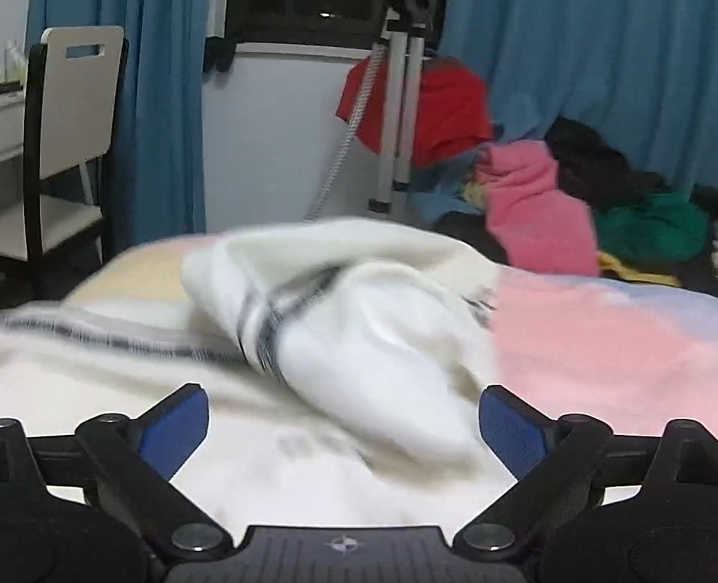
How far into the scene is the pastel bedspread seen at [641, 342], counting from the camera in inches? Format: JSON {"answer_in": 20}
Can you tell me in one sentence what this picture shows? A robot gripper is held over a bed with a crumpled cream cloth with dark stripes on it, while a chair, curtains and a pile of colourful clothes or fabrics are in the background.
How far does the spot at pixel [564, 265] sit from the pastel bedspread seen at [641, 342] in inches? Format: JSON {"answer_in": 27}
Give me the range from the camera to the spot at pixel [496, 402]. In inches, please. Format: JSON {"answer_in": 5}
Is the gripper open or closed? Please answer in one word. Open
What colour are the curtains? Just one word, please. Blue
